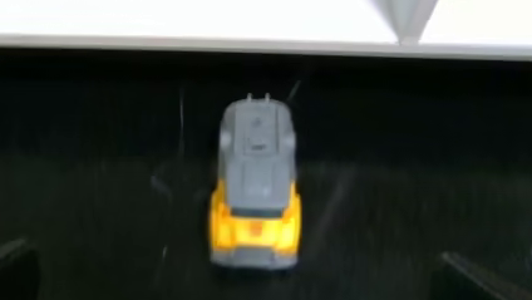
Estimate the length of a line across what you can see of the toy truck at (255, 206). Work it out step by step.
Physical size ~ 11.0 cm
Edge pixels: (255, 99), (255, 267)
Size in the image = 267 - 99 = 168 px
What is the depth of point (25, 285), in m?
0.094
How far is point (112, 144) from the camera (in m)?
0.348
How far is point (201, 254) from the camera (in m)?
0.292
